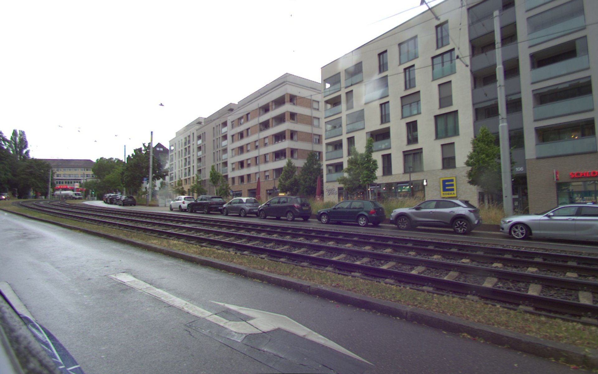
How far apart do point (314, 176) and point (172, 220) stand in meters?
28.0

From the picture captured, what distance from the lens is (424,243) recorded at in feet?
32.2

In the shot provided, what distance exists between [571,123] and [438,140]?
9.54 meters

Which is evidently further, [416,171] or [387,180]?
[387,180]

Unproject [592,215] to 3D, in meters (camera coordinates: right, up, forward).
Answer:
(10.54, -1.03, 11.00)

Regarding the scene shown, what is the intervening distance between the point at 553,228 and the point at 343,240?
7894mm

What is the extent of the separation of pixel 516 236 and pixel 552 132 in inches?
791

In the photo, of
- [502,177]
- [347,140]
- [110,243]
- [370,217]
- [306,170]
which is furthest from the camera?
[306,170]

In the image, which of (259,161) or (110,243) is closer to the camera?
(110,243)

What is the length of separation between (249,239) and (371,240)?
4.26m

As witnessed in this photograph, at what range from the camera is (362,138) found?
37.1 meters

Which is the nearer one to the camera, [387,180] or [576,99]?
[576,99]

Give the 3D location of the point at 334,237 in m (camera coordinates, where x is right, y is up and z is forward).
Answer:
(1.56, -1.92, 12.06)

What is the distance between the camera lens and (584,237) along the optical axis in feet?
36.3

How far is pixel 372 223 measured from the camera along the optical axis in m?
16.4

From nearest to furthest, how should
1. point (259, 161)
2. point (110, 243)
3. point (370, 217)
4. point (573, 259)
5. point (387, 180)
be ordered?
point (573, 259), point (110, 243), point (370, 217), point (387, 180), point (259, 161)

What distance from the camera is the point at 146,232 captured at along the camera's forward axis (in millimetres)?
12213

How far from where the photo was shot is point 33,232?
1231 centimetres

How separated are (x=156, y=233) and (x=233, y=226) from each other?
5.06m

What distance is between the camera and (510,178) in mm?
16222

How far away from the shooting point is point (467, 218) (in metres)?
13.5

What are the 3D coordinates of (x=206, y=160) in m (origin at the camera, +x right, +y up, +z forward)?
(-21.51, 5.99, 75.63)

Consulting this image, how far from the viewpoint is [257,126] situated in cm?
5651
